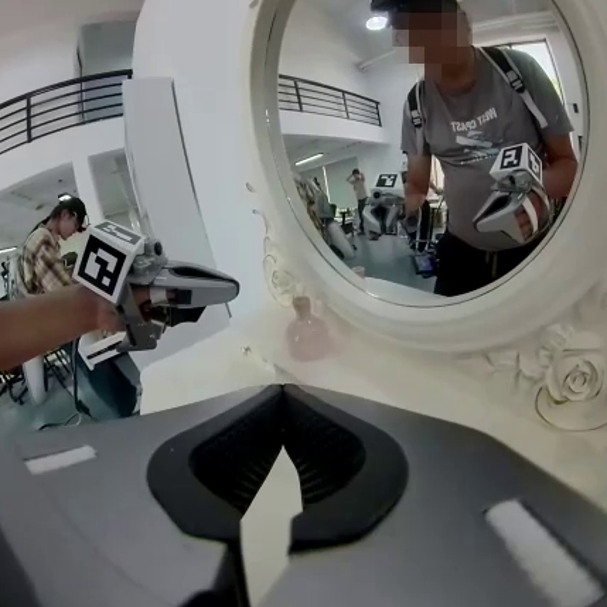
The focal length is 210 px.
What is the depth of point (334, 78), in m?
3.407
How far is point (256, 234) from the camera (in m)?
0.539
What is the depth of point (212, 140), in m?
0.610
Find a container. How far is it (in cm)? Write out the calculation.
Position in the image: (310, 331)
Endpoints: (286, 335), (323, 322)
Apparent size = √((323 − 286)² + (335 − 322)²) = 39 px
Physical size ≈ 6.9 cm
Distance from the camera = focal length × physical size / apparent size = 210 × 6.9 / 39 = 37.2 cm
